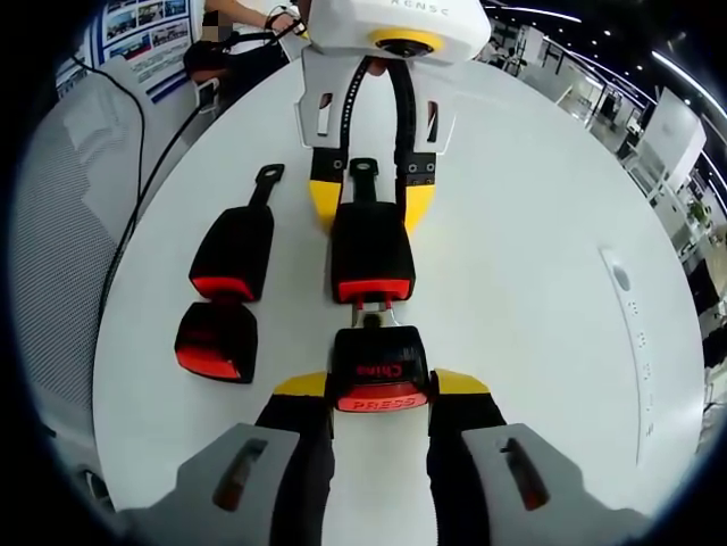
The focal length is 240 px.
In this picture, how far from the camera is the surface at (500, 315)?
1. 12 inches
2. 3 inches
3. 6 inches
4. 24 inches
Answer: 3. 6 inches
depth from camera for the surface at (410, 407)
1. 19 inches
2. 9 inches
3. 4 inches
4. 2 inches
Answer: 3. 4 inches
Of the surface at (248, 121) and the surface at (398, 182), which lies nearer to the camera?
1. the surface at (248, 121)
2. the surface at (398, 182)
Answer: 2. the surface at (398, 182)
Guess how far the surface at (471, 110) is from the lens.
1. 8 inches
2. 13 inches
3. 22 inches
4. 38 inches
Answer: 2. 13 inches
